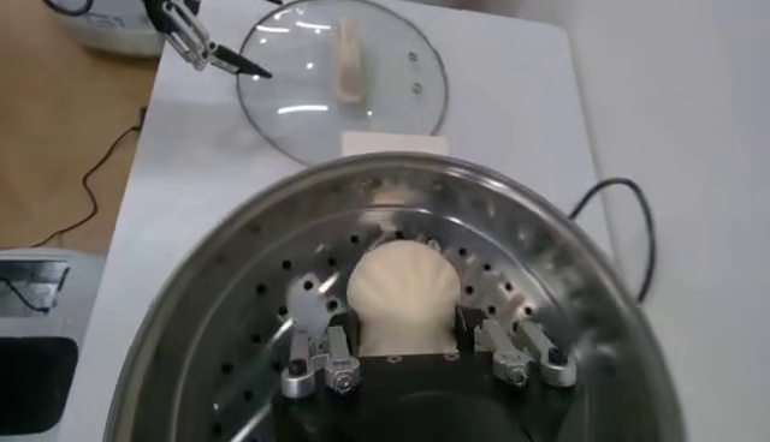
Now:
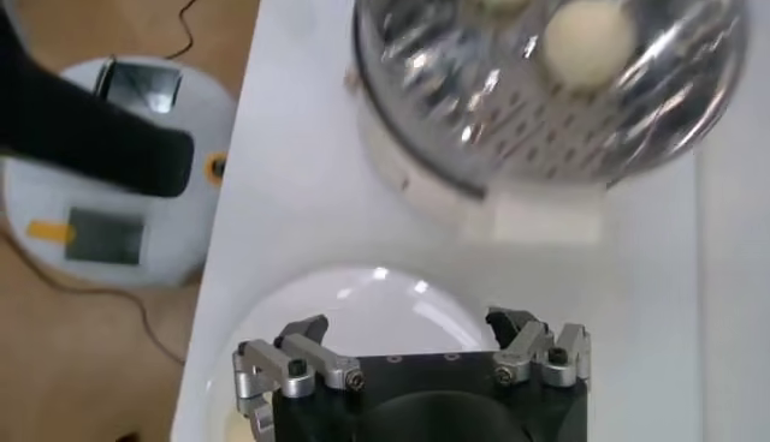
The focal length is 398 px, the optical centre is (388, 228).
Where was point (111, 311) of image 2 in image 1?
out of view
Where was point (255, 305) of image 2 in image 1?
out of view
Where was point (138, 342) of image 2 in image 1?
out of view
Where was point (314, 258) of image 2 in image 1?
out of view
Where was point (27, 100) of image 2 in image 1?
out of view
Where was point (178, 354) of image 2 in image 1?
out of view
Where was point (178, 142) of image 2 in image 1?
[58, 351]
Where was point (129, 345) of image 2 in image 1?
out of view
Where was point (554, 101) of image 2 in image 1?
out of view
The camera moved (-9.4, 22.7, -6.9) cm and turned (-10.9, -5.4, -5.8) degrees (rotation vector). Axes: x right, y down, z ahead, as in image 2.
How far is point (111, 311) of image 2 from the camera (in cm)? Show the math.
Same point in image 1: out of view, so can't triangulate
Estimated depth: about 106.9 cm
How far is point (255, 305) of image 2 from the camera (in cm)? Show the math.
Same point in image 1: out of view, so can't triangulate
Estimated depth: about 42.9 cm
